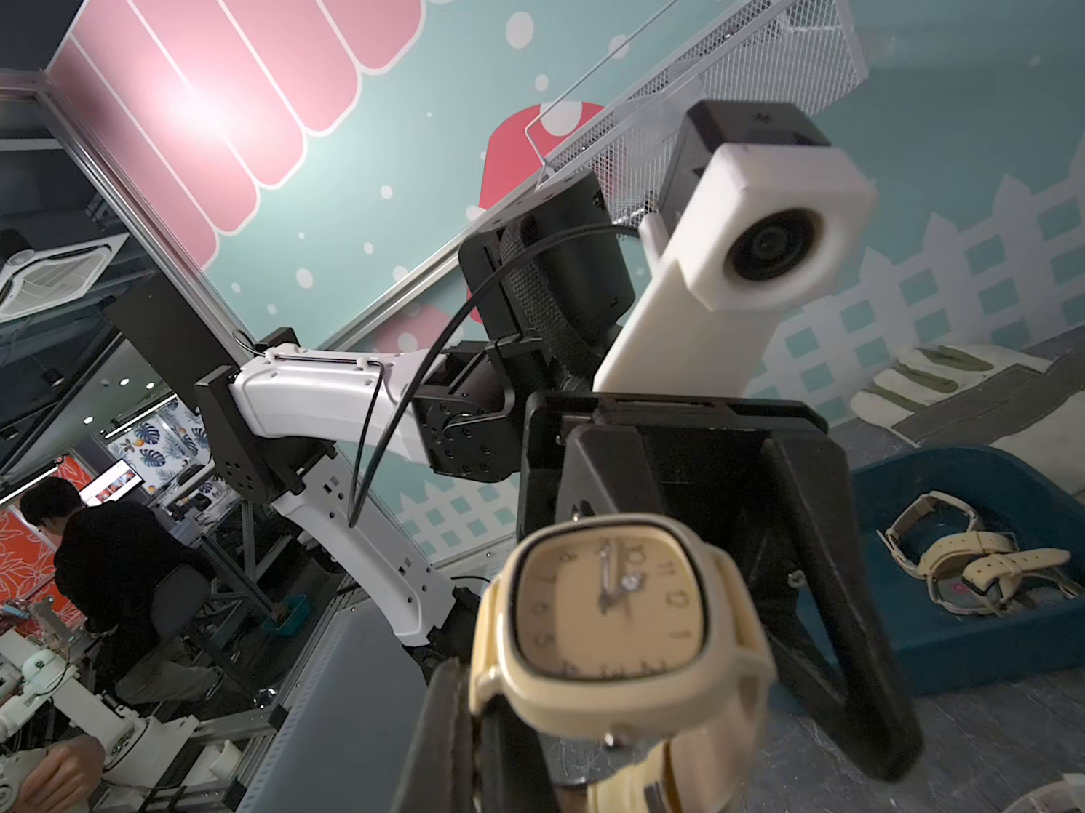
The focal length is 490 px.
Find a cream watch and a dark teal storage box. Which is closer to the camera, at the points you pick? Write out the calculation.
Cream watch: at (620, 646), depth ≈ 6.7 cm
Dark teal storage box: at (955, 652), depth ≈ 30.8 cm
Compare the depths: 6.7 < 30.8
Closer: cream watch
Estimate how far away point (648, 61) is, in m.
0.52
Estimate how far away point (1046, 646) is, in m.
0.30
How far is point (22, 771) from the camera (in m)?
0.75
